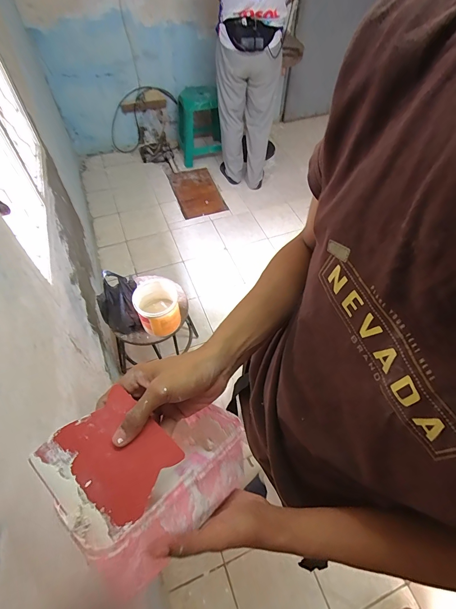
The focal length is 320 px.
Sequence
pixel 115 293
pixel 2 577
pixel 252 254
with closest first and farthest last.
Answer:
pixel 2 577, pixel 115 293, pixel 252 254

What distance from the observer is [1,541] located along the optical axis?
0.42 m

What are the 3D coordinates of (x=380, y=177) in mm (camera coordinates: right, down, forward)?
(106, -88, 222)

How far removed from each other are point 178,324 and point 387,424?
38.67 inches

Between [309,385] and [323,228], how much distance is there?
0.17 meters

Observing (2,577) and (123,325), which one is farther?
(123,325)

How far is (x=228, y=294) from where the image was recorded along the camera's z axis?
1.91 metres

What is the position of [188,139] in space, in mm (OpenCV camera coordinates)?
(-314, -1313, 2531)

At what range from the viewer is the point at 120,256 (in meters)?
2.06

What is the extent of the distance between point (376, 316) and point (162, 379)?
0.670 feet

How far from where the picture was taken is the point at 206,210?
240.8 centimetres

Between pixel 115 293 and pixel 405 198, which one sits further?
pixel 115 293

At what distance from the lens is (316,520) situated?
34.0 cm

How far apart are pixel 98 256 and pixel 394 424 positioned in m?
2.04

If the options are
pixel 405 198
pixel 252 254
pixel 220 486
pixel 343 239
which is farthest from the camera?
pixel 252 254

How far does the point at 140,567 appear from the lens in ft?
0.88

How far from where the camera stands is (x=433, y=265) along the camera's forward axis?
18.7 centimetres

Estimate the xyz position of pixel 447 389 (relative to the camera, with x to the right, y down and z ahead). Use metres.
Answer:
(0.136, 0.053, 0.197)

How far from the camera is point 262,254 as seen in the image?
206.4cm

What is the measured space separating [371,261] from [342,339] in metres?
0.08

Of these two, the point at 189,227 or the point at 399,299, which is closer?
the point at 399,299

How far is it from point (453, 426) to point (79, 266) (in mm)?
1567

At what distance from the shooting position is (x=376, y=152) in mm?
226
